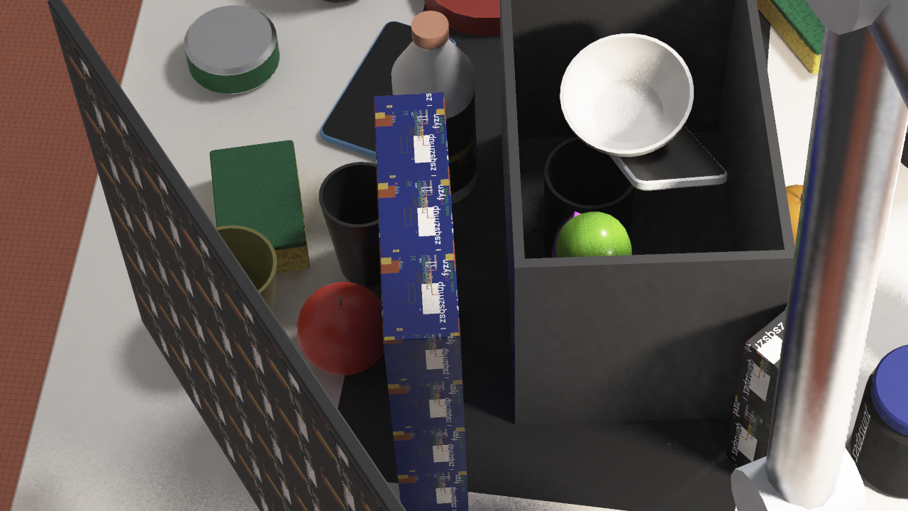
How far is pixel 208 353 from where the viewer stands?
1208mm

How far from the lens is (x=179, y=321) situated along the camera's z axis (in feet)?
4.12

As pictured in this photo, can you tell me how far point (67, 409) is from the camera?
154.1 cm

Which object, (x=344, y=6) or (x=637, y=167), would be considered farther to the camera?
(x=344, y=6)

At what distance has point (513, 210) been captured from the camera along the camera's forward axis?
4.496ft

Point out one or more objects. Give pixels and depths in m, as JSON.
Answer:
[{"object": "bowl", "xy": [626, 94], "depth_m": 1.533}, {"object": "sponge", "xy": [262, 197], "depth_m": 1.611}]

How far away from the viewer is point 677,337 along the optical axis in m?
1.42

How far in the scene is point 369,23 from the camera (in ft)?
5.83

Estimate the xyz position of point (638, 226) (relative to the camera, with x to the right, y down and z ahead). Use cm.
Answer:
(15.9, -2.5, 162.7)

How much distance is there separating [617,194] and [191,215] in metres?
0.63

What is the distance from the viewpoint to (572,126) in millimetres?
1491

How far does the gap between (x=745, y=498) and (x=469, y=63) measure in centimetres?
47.6

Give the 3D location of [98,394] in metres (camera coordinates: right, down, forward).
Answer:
(-0.292, 0.114, 1.549)

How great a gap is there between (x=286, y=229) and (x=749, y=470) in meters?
0.51

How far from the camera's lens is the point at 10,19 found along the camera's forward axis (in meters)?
2.75

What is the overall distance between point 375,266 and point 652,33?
0.992ft

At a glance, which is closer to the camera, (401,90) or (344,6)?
(401,90)

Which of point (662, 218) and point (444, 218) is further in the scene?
point (662, 218)
